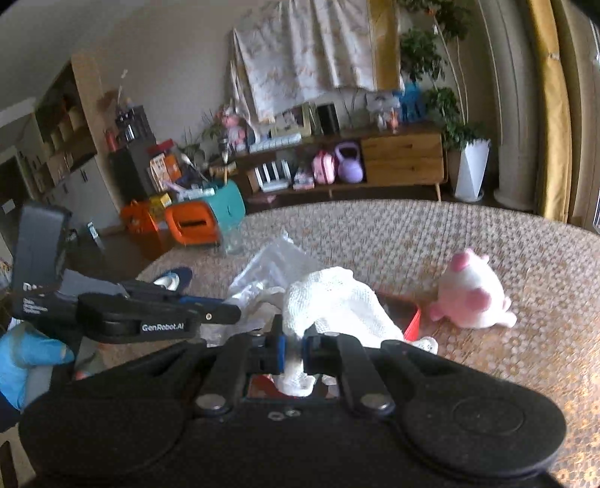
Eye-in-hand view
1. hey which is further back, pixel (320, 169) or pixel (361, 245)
Farther: pixel (320, 169)
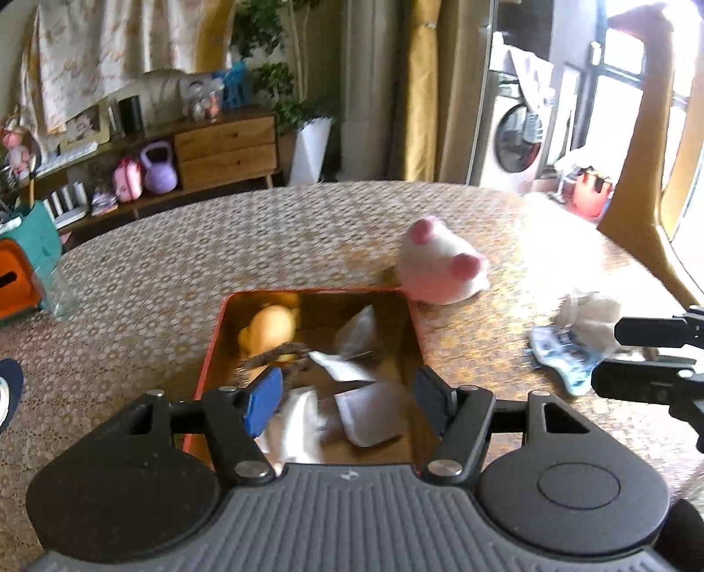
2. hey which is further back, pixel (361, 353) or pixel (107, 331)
Farther: pixel (107, 331)
